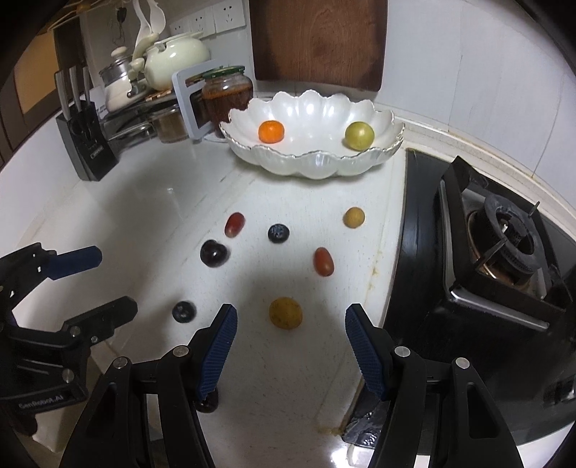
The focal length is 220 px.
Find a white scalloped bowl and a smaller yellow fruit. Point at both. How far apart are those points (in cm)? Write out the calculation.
White scalloped bowl: pixel (317, 166), depth ~ 23.1 cm
Smaller yellow fruit: pixel (354, 217), depth ~ 22.9 cm
Gap across the image ~ 6.9 cm
Depth gap = 23.1 - 22.9 = 0.2 cm
Straight-line distance = sqrt(gap across the image**2 + depth gap**2) = sqrt(6.9**2 + 0.2**2) = 6.9 cm
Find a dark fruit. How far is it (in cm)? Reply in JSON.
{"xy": [207, 405], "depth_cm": 12.5}
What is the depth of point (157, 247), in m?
0.241
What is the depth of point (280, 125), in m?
0.336
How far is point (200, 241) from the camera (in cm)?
24.2
